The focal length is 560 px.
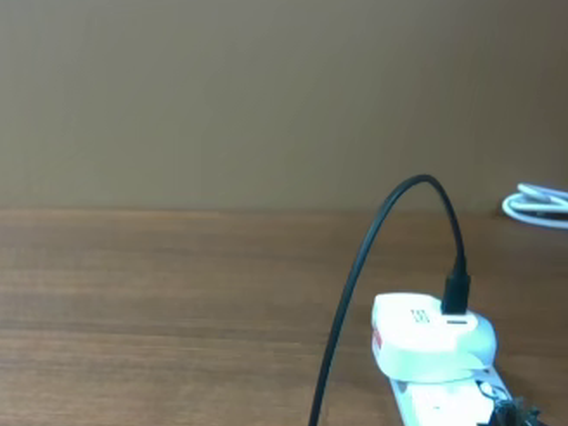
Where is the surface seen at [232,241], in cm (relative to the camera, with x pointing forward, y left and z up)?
(56.1, 5.3, -2.9)

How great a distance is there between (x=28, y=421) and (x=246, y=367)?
145 millimetres

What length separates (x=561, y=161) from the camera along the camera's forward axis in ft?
2.13

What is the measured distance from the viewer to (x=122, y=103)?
1.895ft

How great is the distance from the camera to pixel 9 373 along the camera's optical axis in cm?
36.2

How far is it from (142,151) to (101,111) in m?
0.06

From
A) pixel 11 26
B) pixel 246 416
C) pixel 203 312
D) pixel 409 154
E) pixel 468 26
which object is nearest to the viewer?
pixel 246 416

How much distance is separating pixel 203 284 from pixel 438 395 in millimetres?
221

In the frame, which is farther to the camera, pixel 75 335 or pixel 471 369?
pixel 75 335

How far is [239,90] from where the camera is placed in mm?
584

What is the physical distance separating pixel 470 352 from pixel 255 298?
18.4 centimetres

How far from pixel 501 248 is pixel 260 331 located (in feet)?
0.92

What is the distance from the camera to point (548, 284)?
0.52 m

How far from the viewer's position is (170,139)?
0.60 m

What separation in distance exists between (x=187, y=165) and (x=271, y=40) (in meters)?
0.16

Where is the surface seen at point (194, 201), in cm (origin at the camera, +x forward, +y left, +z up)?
(63.2, 10.3, 1.3)

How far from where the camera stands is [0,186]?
1.978 feet

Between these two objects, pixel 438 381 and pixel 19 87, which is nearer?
pixel 438 381

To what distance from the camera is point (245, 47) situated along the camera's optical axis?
1.856 ft

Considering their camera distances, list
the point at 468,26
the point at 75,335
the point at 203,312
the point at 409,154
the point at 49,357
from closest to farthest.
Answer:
the point at 49,357, the point at 75,335, the point at 203,312, the point at 468,26, the point at 409,154

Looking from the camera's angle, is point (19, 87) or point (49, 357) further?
point (19, 87)

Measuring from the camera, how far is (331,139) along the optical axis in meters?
0.61

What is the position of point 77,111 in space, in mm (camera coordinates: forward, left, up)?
(576, 220, 108)
